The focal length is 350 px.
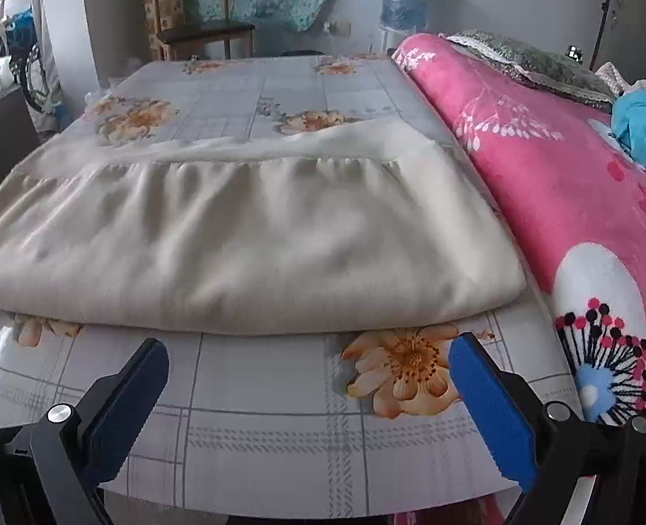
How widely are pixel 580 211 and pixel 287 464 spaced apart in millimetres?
343

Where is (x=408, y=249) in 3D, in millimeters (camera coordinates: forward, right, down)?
(243, 61, -9)

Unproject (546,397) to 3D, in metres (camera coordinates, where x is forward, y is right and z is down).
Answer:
(0.181, 0.146, 0.089)

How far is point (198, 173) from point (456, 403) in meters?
0.260

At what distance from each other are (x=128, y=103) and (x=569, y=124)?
77.0 centimetres

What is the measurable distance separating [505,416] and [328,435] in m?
0.130

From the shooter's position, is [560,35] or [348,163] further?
[560,35]

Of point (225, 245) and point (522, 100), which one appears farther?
point (522, 100)

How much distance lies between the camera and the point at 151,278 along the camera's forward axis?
0.207 meters

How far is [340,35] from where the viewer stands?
174.4cm

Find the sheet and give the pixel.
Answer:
(288,437)

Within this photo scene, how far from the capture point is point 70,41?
3.752ft

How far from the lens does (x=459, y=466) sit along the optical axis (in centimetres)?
16.7

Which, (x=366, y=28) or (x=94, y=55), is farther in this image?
(x=366, y=28)

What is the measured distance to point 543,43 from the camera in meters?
1.618

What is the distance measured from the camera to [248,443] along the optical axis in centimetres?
17.4

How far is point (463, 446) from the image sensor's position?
0.175 m

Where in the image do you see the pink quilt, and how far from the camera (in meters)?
(593,222), 0.272 meters

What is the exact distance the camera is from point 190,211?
0.251 metres
